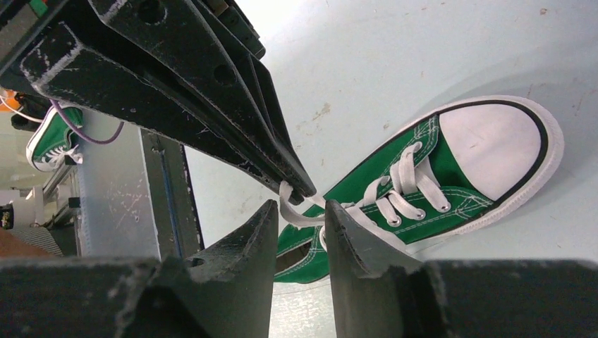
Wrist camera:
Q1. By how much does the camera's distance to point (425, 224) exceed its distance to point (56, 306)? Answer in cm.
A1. 18.5 centimetres

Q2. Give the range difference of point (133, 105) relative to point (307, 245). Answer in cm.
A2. -15.5 centimetres

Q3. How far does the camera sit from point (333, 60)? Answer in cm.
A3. 31.8 centimetres

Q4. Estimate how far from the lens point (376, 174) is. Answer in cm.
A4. 24.3 centimetres

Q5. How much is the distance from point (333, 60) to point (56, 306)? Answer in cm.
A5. 32.0 centimetres

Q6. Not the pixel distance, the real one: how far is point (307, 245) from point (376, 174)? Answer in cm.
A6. 8.5 centimetres

